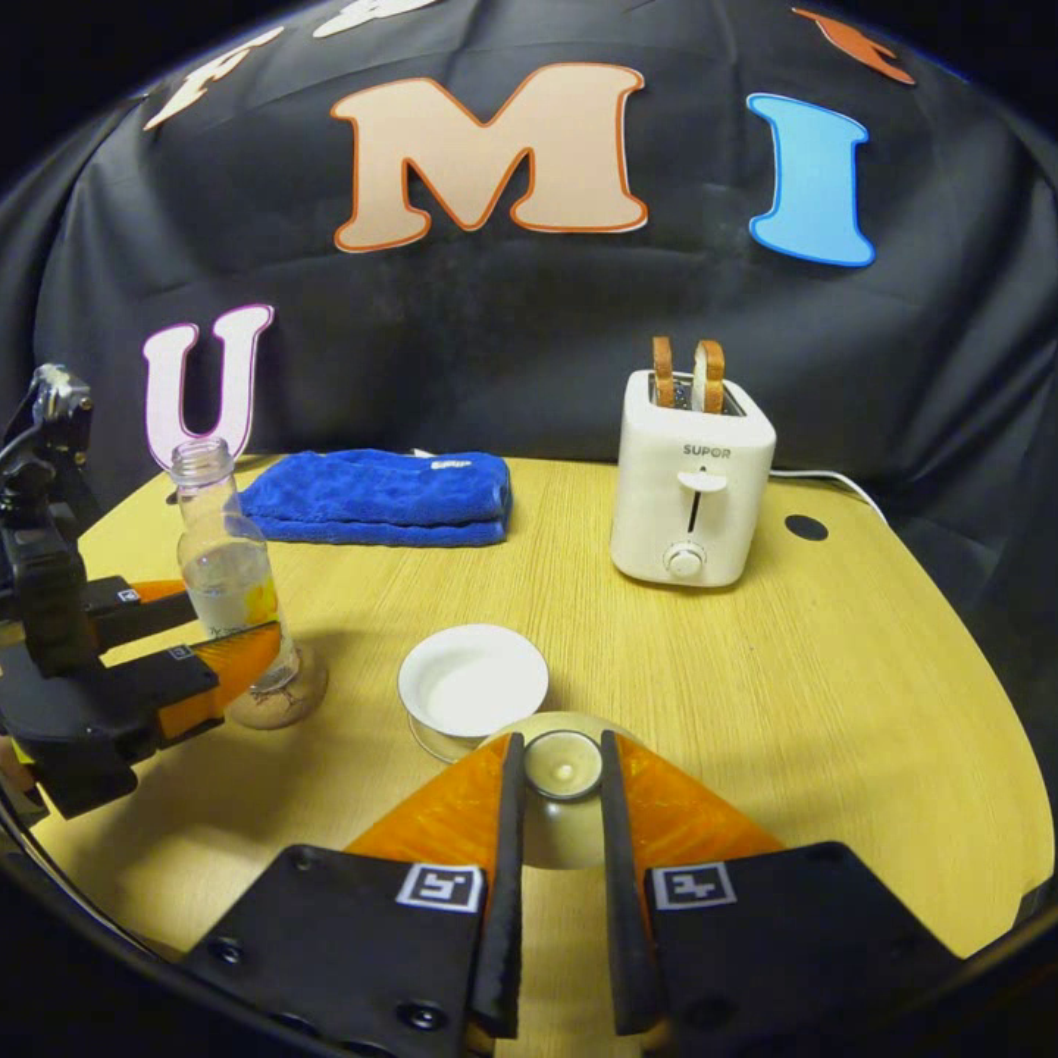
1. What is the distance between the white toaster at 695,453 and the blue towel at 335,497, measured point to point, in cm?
39.8 cm
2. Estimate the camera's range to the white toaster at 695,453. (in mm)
341 mm
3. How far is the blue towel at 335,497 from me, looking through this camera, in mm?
500 mm
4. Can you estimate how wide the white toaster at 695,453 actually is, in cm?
11.9 cm
